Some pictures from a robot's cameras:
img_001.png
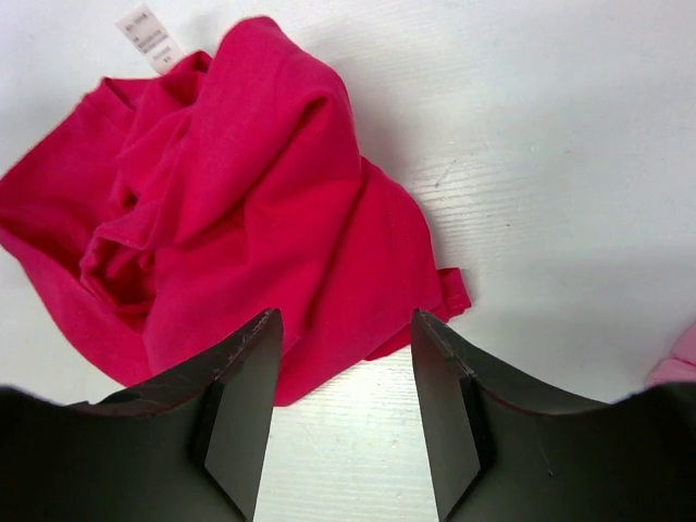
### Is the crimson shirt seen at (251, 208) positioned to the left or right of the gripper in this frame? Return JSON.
{"answer": "left"}

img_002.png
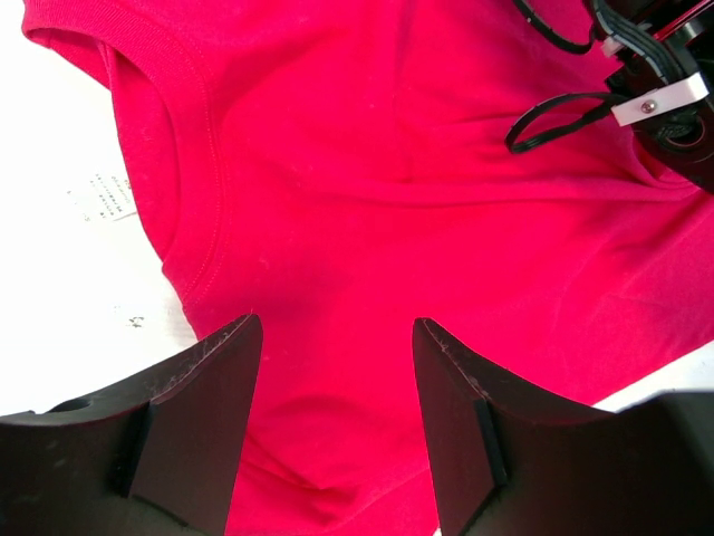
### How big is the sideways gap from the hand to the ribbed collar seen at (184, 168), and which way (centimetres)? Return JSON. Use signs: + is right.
{"right_cm": -8}

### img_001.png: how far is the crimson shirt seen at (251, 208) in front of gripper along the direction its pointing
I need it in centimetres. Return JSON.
{"answer_cm": 8}

